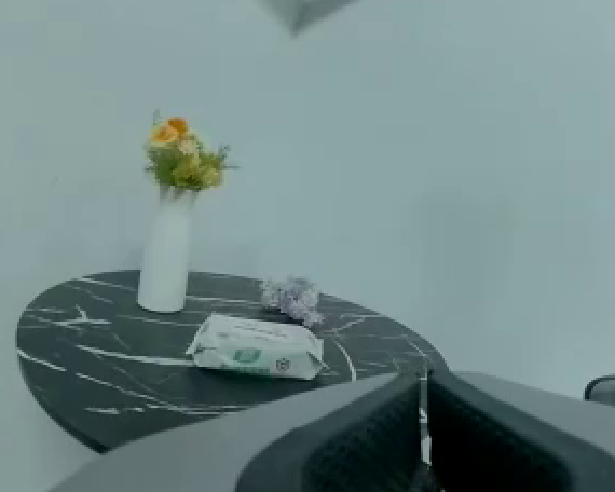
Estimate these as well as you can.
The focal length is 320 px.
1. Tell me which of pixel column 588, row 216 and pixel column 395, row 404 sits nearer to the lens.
pixel column 395, row 404
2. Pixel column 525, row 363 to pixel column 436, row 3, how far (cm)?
about 120.7 cm
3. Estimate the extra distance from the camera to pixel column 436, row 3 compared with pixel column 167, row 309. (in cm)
about 22.1 cm
